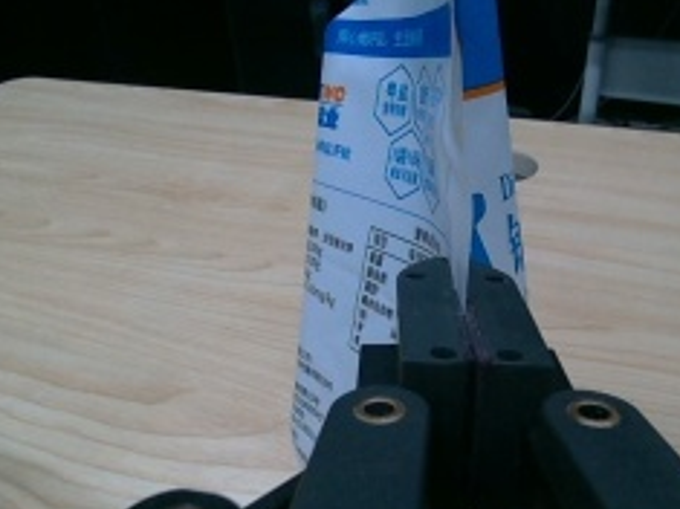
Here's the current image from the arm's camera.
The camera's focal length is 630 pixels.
Query: Out of the spot at pixel (516, 438) and the spot at pixel (105, 380), which one is the farther away?
[A] the spot at pixel (105, 380)
[B] the spot at pixel (516, 438)
Result: A
Query: What's the depth of the spot at pixel (522, 148) in this frame?
[A] 1.633 m
[B] 0.226 m
[C] 0.844 m
[D] 0.436 m
Result: D
Query: Who's farther from the camera here, the spot at pixel (198, 293) or the spot at pixel (99, 108)?
[A] the spot at pixel (198, 293)
[B] the spot at pixel (99, 108)
Result: B
Query: The spot at pixel (293, 203) is less than 0.3 m from camera, true?
[A] No
[B] Yes
Result: A
